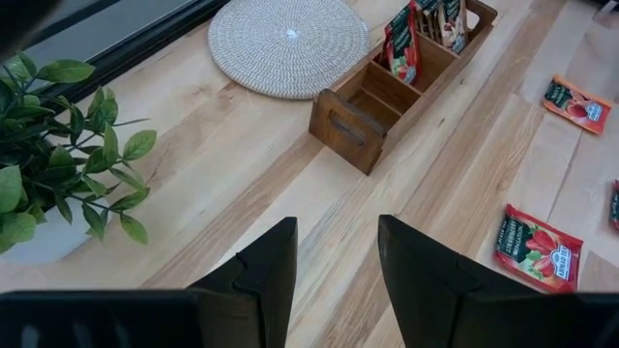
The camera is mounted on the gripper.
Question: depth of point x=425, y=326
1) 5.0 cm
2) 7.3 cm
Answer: 2

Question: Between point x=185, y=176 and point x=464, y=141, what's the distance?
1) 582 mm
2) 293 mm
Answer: 2

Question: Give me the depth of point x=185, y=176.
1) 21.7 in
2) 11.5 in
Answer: 2

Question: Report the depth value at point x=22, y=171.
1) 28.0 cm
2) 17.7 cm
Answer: 2

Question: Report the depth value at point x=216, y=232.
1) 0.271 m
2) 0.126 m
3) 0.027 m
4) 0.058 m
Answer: 1

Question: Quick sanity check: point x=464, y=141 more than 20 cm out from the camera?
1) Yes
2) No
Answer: 1

